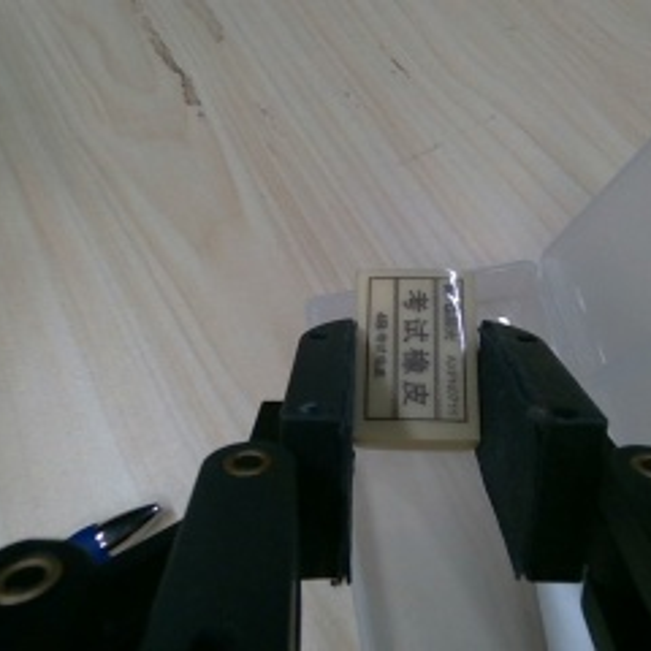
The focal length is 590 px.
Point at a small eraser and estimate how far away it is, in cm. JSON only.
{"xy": [416, 386], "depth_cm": 8.9}
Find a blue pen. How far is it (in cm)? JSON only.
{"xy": [101, 535], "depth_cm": 16.0}
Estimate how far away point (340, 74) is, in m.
0.244
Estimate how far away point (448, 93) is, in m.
0.237
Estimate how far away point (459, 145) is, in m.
0.225
